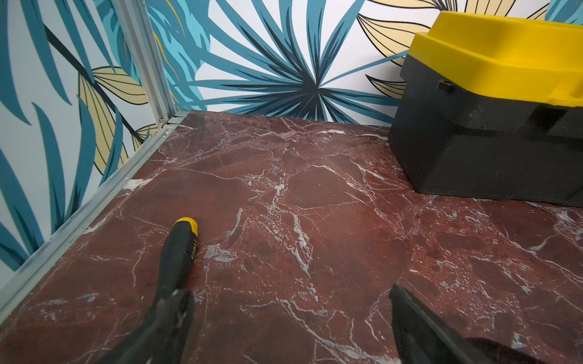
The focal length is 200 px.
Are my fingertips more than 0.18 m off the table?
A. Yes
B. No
B. No

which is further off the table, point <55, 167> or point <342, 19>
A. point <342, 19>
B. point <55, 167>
A. point <342, 19>

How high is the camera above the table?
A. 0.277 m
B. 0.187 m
B. 0.187 m

